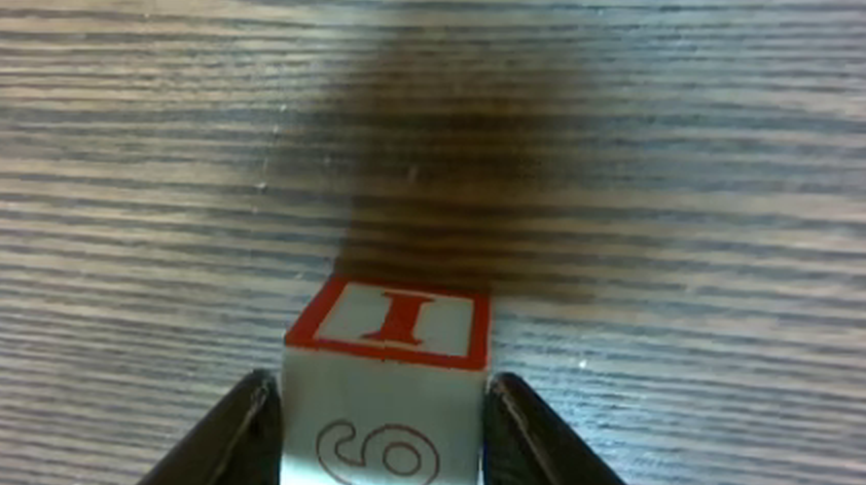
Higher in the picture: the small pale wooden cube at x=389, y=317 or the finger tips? The small pale wooden cube at x=389, y=317
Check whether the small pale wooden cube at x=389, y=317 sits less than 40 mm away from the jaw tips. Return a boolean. True
